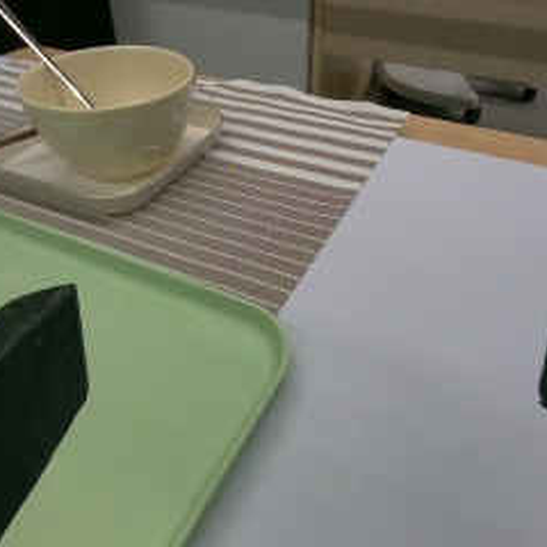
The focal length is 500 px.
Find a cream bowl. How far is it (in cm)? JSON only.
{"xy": [112, 140], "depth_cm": 31.8}
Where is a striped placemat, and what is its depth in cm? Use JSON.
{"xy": [238, 224], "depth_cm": 32.5}
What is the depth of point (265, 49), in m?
1.497
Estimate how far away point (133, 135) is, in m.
0.320
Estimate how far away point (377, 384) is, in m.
0.231
